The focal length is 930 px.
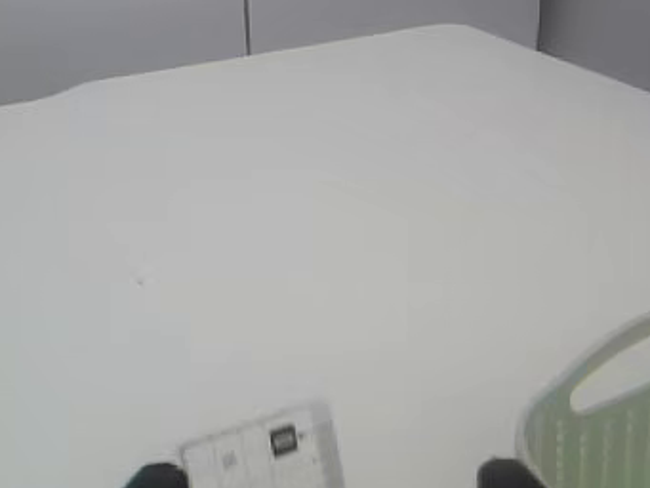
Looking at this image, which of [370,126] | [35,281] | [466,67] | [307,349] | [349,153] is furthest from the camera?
[466,67]

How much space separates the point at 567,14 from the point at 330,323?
75.1 cm

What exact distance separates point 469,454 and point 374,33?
0.697 m

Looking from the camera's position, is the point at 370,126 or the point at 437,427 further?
the point at 370,126

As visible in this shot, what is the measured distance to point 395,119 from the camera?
0.722m

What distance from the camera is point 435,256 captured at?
1.736 feet

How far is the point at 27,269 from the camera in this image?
52.1cm

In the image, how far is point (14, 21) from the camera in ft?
2.740

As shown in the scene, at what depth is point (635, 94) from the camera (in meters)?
0.763

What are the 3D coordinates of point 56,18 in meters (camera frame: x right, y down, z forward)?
(-0.241, -0.202, 0.851)

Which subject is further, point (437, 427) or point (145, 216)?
point (145, 216)

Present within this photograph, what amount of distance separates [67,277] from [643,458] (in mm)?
324

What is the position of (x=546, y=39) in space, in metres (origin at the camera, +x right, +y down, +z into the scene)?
(0.261, -0.241, 1.126)

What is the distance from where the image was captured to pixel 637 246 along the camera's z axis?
538mm

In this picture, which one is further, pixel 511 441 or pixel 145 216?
pixel 145 216

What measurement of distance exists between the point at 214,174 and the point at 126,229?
3.66 inches

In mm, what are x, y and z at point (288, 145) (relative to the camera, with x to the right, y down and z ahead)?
(-26, -71, 678)

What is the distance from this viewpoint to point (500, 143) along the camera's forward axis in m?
0.678

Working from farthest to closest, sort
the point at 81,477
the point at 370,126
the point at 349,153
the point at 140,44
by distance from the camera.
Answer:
the point at 140,44, the point at 370,126, the point at 349,153, the point at 81,477

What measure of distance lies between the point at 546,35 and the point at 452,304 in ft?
2.374

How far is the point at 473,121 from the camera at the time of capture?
0.716 m

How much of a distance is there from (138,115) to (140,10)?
0.188m

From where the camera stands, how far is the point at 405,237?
550 millimetres
